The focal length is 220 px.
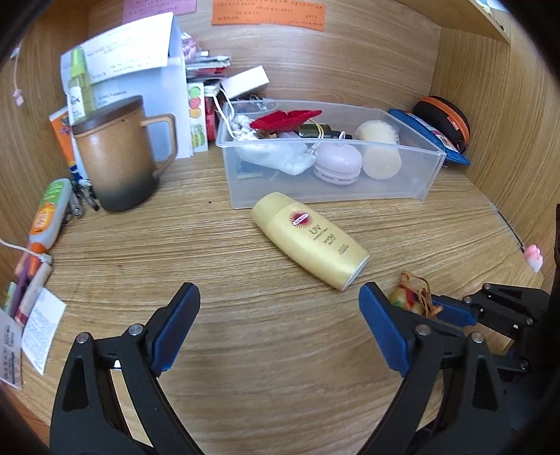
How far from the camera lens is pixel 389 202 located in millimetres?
241

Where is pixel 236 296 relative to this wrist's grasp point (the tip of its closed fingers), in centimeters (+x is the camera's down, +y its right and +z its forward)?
(1.6, -3.1, 1.7)

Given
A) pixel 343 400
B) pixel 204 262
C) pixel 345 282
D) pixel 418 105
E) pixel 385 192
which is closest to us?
pixel 343 400

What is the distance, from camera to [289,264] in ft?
0.560

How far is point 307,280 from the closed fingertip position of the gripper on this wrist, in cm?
3.8

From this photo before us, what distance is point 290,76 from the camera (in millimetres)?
344

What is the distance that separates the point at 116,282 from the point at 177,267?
6.2cm

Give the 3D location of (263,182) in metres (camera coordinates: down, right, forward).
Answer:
(-0.041, -0.015, 0.196)

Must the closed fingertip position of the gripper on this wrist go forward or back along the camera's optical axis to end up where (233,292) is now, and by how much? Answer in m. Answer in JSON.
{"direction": "forward", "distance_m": 0.019}

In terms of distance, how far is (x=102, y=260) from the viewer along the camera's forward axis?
153mm

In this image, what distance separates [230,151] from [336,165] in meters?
0.098

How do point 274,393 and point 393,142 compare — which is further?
point 393,142

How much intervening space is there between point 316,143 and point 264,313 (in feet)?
0.457

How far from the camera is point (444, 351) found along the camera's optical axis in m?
0.050

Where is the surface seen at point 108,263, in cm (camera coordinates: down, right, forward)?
(3.4, -16.1, 15.2)

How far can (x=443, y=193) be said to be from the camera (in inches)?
10.82

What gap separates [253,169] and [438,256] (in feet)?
0.679

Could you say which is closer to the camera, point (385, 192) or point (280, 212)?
point (280, 212)

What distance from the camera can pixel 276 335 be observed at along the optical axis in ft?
0.422

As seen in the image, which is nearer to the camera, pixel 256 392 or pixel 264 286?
pixel 256 392

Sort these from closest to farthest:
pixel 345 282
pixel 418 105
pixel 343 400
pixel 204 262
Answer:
pixel 343 400 < pixel 345 282 < pixel 204 262 < pixel 418 105

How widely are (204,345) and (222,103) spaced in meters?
0.335

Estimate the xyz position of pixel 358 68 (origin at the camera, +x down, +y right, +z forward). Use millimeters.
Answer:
(-336, 167, 342)

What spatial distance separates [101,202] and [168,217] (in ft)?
0.311

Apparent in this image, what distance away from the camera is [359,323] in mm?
136

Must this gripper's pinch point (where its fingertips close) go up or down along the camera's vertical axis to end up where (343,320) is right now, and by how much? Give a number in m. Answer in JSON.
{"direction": "down", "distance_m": 0.032}

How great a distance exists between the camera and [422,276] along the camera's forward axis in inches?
6.51
